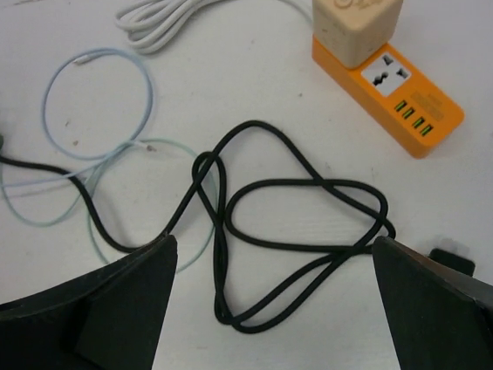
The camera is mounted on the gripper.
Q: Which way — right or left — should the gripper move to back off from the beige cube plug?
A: Left.
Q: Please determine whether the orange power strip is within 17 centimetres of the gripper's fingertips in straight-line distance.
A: No.
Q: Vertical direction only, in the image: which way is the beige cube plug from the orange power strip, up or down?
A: Up.
